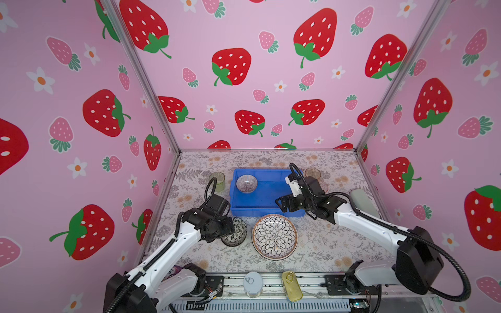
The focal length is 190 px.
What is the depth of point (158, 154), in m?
1.067
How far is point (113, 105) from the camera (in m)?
0.731
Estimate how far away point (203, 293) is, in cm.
73.2
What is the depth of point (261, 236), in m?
0.867
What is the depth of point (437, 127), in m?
0.727
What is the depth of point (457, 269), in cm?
36.5
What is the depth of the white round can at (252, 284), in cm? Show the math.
Actual size ≈ 7.1 cm
Edges: (243, 284), (262, 284)
Apparent size = 262 - 243 = 19 px
Distance from the camera = focal length · actual size / apparent size = 190 · 7.1 / 19 = 71.0 cm
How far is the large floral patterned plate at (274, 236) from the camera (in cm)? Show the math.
Actual size ≈ 20.9 cm
Edges: (258, 253), (291, 220)
Apparent size = √((291 - 258)² + (253 - 220)²) = 47 px
Distance from the camera = focal length · actual size / apparent size = 190 · 20.9 / 47 = 84.5 cm
